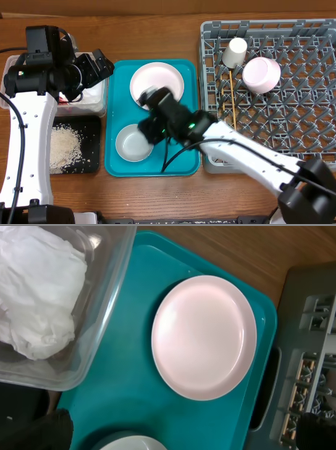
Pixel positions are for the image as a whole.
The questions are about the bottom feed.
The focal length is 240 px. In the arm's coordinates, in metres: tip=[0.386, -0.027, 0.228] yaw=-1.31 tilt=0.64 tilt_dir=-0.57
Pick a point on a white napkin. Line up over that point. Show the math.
White napkin: at (18, 287)
Spot straight below the gripper: (97, 357)
Error right in the image ≈ -0.080 m
Error up in the image ≈ 0.078 m
Image right, in the arm's axes = (cos(yaw), sin(yaw)) = (cos(-1.31), sin(-1.31)) = (0.258, -0.966)
Image up, in the arm's axes = (-sin(yaw), cos(yaw)) = (0.966, 0.258)
Move = error right · image right + error up · image up = -0.080 · (0.258, -0.966) + 0.078 · (0.966, 0.258) = (0.055, 0.097) m
Goal = tip + move = (0.386, -0.027) + (0.055, 0.097) = (0.441, 0.070) m
Length of the move = √(0.055² + 0.097²) = 0.112 m
Already lined up (within 0.02 m)? 0.112 ≥ 0.02, so no
